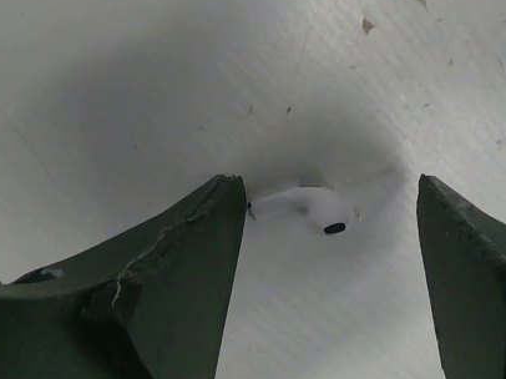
Measure the gap from the fingertips to the white earbud. [mm] Number only.
Answer:
14
